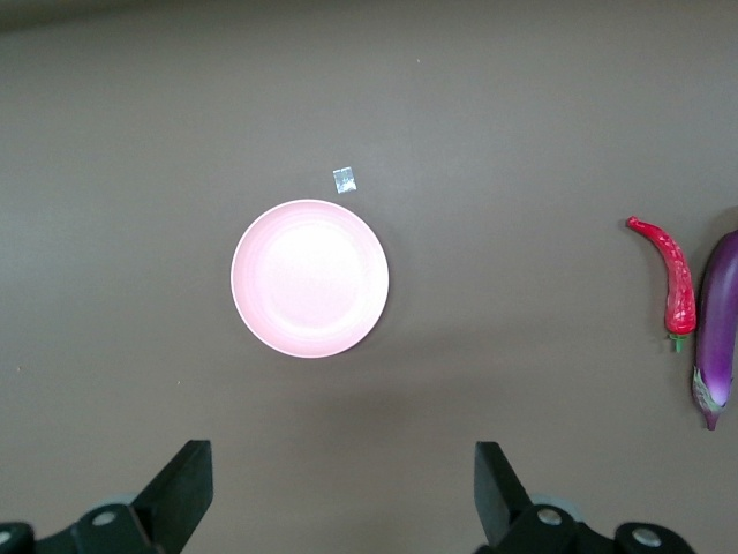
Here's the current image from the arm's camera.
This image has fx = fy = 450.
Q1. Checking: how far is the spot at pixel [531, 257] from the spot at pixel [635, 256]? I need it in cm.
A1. That's roughly 13.2 centimetres.

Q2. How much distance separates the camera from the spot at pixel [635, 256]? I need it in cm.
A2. The camera is 56.0 centimetres from the spot at pixel [635, 256].

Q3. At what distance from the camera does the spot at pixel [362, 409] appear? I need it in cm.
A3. About 58.9 centimetres from the camera.

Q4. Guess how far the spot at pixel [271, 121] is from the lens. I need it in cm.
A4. 56.5 centimetres or so.

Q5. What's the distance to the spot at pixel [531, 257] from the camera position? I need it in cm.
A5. Roughly 56.5 centimetres from the viewpoint.

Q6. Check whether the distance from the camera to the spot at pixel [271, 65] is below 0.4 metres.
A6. nope

